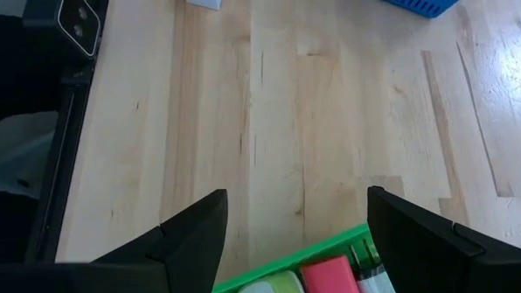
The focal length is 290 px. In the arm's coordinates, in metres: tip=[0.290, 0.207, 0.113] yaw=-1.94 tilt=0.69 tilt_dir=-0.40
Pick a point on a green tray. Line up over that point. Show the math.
Green tray: at (287, 261)
Going straight down, the gripper lands at: (286, 229)
Offset right in the image ≈ -0.003 m
Offset up in the image ≈ -0.023 m
Image right, in the arm's axes = (cos(yaw), sin(yaw)) = (cos(-1.94), sin(-1.94)) = (-0.361, -0.933)
Image up, in the arm's axes = (-sin(yaw), cos(yaw)) = (0.933, -0.361)
Move = offset right × image right + offset up × image up = -0.003 × (-0.361, -0.933) + (-0.023) × (0.933, -0.361) = (-0.020, 0.011) m
Target = tip + move = (0.290, 0.207) + (-0.020, 0.011) = (0.270, 0.218) m
Distance to move = √((-0.020)² + 0.011²) = 0.023 m
Already lined up (within 0.02 m)? 0.023 ≥ 0.02, so no
